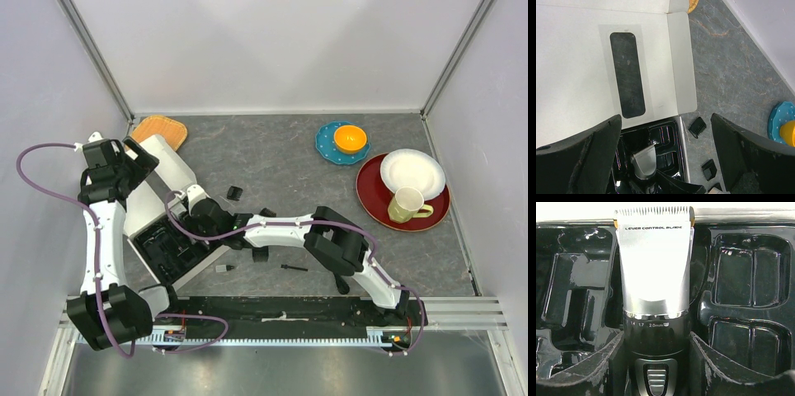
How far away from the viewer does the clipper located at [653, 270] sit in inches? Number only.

4.3

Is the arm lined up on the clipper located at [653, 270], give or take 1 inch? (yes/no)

No

